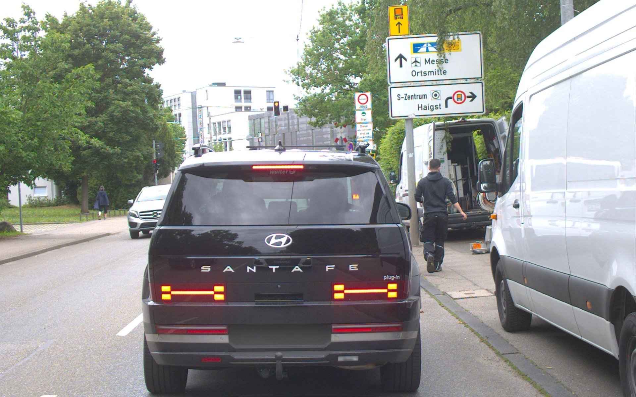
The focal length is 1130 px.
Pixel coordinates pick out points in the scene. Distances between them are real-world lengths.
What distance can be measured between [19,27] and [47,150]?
13.0 ft

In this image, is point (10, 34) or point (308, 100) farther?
point (308, 100)

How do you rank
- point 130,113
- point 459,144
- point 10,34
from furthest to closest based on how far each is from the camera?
point 130,113 > point 10,34 > point 459,144

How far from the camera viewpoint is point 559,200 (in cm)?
817

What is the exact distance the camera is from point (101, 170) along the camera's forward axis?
6011cm

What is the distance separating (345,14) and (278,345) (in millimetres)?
57375

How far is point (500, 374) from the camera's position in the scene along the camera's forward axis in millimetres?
8857

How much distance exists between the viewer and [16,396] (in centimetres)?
799

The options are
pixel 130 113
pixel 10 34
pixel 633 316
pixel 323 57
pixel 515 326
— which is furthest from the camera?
pixel 323 57

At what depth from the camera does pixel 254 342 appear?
707cm

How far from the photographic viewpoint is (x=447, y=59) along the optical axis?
23774 millimetres

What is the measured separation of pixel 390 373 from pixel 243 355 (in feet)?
3.27

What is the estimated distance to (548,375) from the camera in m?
8.64

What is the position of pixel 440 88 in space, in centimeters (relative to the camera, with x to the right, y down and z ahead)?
(260, -221, 2382)

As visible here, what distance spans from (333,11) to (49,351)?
183 ft

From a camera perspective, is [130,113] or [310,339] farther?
[130,113]

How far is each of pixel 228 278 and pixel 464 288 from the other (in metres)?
8.83

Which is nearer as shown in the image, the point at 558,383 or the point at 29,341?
the point at 558,383

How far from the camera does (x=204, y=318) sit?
22.9 feet

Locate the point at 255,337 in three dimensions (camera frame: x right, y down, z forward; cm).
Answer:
(-37, 88, 698)

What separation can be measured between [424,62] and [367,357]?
17.4 m

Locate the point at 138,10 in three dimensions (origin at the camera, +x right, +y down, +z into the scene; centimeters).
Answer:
(-941, -972, 6017)

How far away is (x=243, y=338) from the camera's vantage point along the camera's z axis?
22.6 feet
